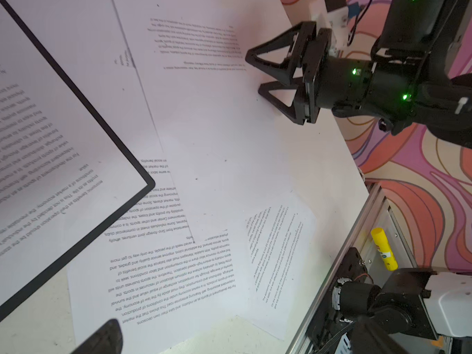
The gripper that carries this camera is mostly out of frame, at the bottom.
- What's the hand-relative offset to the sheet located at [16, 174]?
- Left by 185 mm; up by 18 mm; forward by 129 mm
